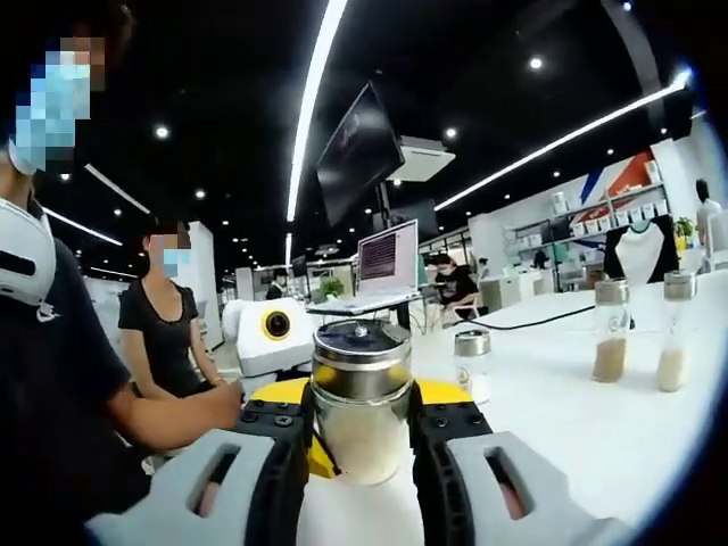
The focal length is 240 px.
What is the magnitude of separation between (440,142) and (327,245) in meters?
3.726

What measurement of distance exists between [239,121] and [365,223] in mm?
3593

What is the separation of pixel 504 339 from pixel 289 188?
3.643 metres

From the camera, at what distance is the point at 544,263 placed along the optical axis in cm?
405.8

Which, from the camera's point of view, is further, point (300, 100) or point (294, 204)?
point (294, 204)

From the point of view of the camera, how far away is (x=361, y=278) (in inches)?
38.63

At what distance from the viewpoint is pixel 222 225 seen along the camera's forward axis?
5019 mm

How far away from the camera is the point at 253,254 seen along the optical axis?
6229 mm

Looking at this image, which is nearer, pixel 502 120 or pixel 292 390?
pixel 292 390

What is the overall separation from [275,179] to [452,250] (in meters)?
4.234

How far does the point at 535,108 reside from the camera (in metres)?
2.081

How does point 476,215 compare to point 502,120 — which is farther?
point 476,215

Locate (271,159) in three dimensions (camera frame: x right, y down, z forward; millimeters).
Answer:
(-1360, -1705, 3166)

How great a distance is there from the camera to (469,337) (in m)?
0.246

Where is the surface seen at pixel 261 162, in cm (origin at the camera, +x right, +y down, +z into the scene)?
(-152.7, -168.5, 315.8)

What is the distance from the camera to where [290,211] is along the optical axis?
4.540 metres

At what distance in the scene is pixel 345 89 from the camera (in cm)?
209.6

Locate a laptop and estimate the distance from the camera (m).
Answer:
[387, 262], 0.854 m
